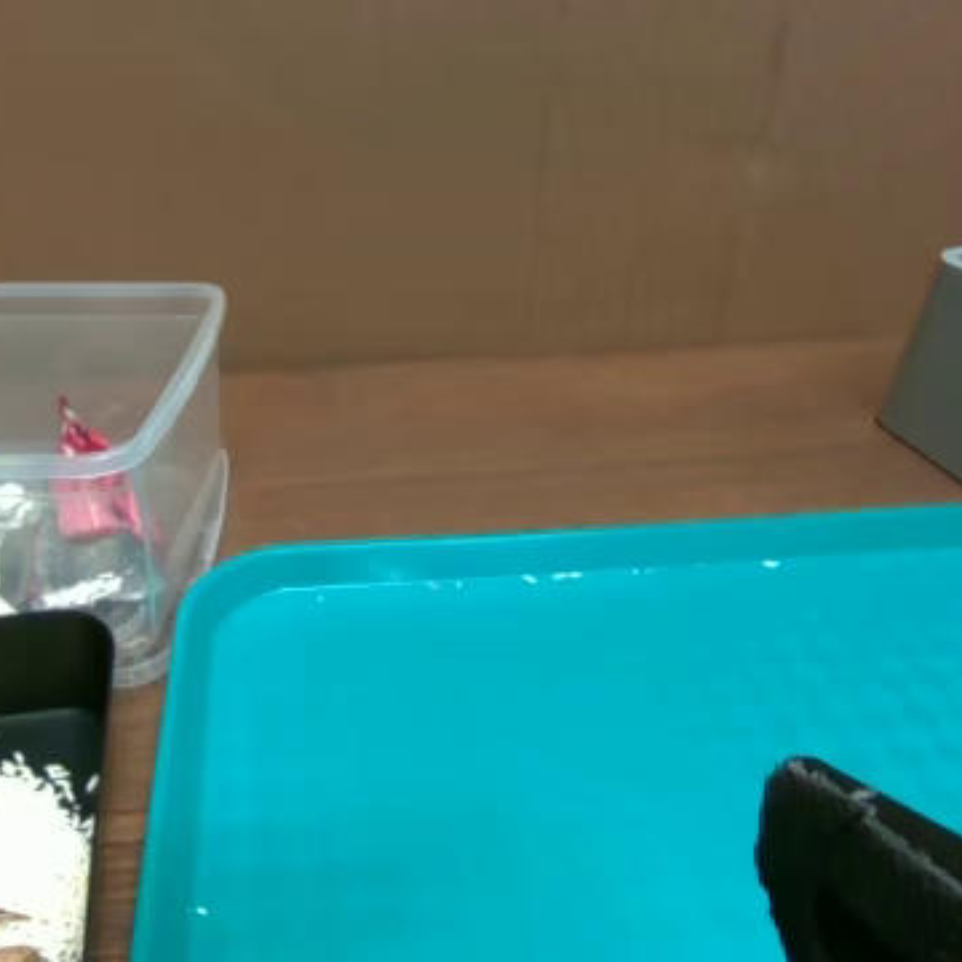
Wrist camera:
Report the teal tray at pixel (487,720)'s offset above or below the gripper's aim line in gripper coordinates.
down 5.9 inches
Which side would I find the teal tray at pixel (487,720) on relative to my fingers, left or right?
right
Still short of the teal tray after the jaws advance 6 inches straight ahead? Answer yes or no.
yes
